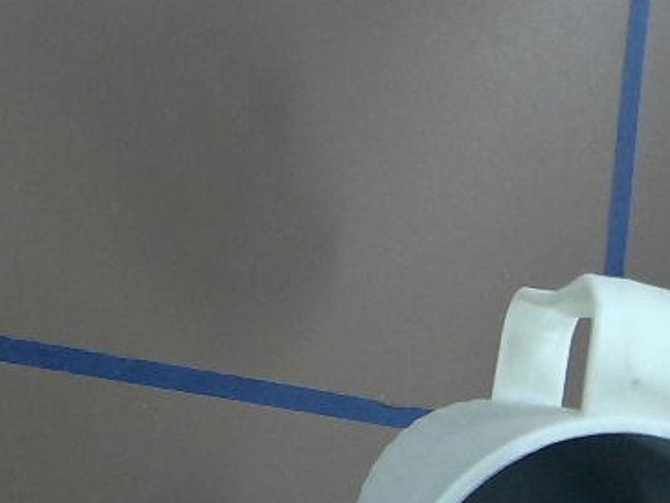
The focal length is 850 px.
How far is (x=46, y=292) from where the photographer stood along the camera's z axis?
0.349 metres

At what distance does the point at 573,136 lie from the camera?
39.5 centimetres

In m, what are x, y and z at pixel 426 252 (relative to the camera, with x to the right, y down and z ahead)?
(0.040, 0.000, 0.378)

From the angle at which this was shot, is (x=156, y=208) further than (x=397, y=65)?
No

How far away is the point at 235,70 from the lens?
36.8 cm

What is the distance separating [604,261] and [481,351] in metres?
0.072

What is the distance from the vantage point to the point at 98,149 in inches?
14.01

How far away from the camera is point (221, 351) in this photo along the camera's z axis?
14.15 inches

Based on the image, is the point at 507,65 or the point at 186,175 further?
the point at 507,65

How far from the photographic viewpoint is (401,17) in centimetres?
38.4

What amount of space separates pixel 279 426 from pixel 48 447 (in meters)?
0.093

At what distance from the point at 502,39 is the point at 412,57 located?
4.5 cm

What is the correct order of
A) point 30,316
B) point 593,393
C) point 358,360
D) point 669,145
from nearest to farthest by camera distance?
point 593,393
point 30,316
point 358,360
point 669,145

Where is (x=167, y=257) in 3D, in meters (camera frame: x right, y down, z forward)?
(-0.070, 0.003, 0.358)

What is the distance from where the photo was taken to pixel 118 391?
0.351 metres

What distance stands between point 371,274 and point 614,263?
0.373 feet

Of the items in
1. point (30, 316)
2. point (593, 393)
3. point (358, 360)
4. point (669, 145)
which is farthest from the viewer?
point (669, 145)

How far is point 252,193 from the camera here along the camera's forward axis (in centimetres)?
36.6

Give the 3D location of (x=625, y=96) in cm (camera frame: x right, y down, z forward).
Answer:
(13.7, -7.3, 40.1)

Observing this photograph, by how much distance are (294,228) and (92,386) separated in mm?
105

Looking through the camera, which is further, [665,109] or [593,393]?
[665,109]

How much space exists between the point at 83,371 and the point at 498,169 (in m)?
0.199

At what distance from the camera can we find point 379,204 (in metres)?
0.376
